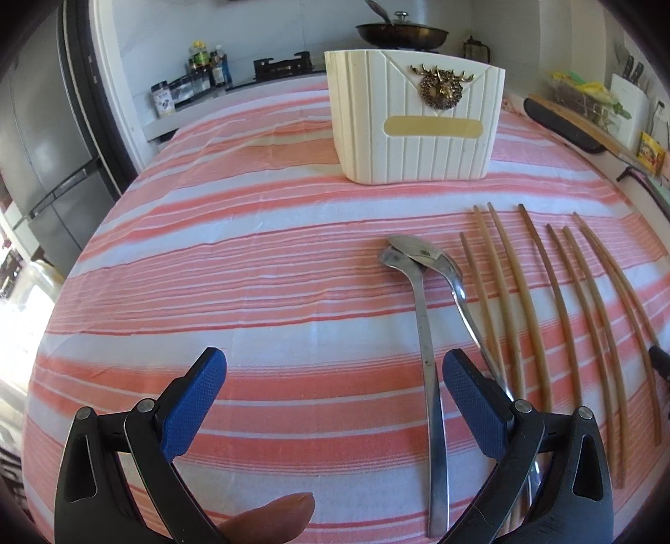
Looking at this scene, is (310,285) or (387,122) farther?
(387,122)

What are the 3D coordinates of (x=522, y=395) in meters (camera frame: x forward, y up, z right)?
(0.096, -0.061, 0.098)

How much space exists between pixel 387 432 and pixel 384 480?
0.024 meters

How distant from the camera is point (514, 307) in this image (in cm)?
13.0

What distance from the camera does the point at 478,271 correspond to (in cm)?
14.9

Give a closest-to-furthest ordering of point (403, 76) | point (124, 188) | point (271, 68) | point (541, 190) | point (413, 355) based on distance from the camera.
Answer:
point (413, 355)
point (403, 76)
point (541, 190)
point (124, 188)
point (271, 68)

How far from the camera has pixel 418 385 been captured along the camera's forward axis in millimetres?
113

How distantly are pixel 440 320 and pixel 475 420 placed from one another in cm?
6.9

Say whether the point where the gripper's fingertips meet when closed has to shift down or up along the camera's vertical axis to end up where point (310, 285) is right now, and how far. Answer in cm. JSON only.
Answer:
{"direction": "up", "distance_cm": 2.9}

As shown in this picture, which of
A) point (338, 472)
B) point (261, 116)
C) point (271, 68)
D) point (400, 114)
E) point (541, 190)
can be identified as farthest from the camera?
point (271, 68)

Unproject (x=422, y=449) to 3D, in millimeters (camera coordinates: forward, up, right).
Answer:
(92, -77, 40)

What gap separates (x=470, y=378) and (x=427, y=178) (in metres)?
0.196

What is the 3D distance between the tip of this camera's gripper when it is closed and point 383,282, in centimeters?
5.0

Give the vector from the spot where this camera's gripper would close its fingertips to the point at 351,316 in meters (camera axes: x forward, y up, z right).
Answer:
(0.011, 0.013, 0.011)

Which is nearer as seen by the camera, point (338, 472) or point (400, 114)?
point (338, 472)

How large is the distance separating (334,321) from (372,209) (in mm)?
103

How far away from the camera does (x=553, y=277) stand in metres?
0.136

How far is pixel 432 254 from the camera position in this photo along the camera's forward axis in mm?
156

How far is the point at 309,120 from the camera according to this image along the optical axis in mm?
365

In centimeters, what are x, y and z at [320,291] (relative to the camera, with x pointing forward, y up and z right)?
(15.4, -0.9, -0.7)

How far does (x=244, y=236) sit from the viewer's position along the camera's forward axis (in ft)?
0.637

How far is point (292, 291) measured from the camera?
0.514ft

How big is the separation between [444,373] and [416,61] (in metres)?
0.207

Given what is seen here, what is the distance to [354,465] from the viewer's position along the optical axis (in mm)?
92

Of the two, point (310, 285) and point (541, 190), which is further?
point (541, 190)

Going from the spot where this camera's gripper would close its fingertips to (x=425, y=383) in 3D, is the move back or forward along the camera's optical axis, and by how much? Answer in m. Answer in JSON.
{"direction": "back", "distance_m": 0.018}

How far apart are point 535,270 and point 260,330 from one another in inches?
7.54
